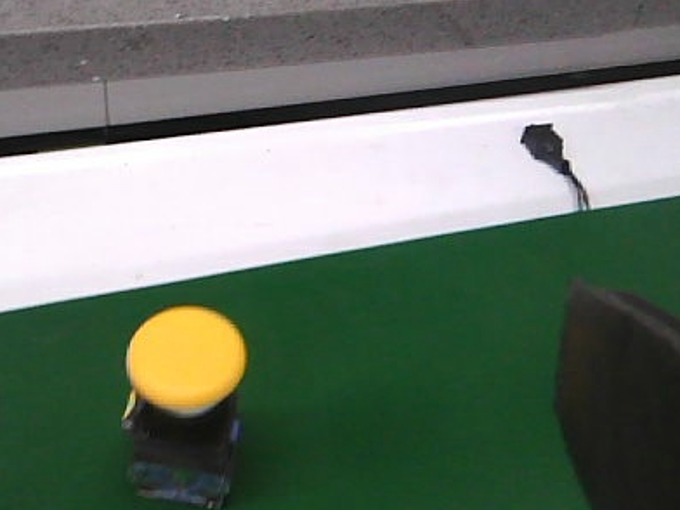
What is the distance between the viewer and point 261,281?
0.402 metres

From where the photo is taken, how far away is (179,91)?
54.7 centimetres

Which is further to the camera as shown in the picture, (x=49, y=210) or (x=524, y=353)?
(x=49, y=210)

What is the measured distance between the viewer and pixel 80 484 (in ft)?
1.076

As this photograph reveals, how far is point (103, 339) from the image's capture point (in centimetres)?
37.0

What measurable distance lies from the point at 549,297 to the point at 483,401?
0.072 m

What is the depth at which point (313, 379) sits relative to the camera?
37.2 centimetres

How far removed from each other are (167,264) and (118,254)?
2.9 cm

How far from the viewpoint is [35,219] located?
1.630 ft

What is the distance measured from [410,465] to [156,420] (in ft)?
0.352

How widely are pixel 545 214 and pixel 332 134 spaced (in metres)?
0.148

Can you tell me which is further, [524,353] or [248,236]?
[248,236]

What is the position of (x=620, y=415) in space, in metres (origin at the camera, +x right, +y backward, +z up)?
(0.032, -0.106, -0.018)

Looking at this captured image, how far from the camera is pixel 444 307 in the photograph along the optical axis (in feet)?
1.337

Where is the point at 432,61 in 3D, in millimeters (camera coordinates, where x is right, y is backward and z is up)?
(65, -594, 135)

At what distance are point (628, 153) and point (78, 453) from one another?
432 millimetres

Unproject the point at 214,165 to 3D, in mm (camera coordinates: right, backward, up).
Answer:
(-81, -547, 57)

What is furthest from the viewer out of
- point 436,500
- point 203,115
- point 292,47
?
point 203,115

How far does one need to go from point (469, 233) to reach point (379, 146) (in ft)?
0.512

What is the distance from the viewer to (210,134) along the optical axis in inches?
22.38

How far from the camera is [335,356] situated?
381mm

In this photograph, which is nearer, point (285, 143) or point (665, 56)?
point (285, 143)

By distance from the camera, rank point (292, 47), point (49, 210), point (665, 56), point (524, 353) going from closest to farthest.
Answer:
point (524, 353), point (49, 210), point (292, 47), point (665, 56)
